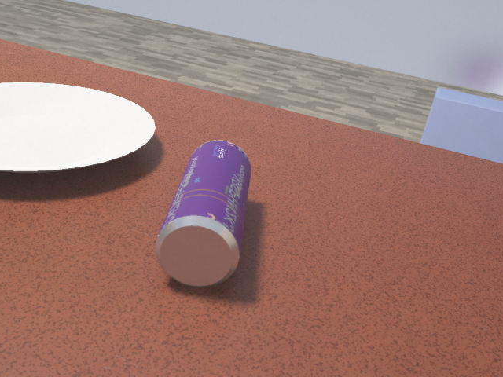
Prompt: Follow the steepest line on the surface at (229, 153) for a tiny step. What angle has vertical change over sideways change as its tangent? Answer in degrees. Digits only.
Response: 17

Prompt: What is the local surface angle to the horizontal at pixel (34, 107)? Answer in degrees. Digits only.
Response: 21

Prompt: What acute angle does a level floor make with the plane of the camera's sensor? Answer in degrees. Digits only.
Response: 63

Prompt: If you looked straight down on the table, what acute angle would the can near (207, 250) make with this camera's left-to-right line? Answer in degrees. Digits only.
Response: 87

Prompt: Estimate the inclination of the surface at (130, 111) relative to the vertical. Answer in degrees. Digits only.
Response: 63

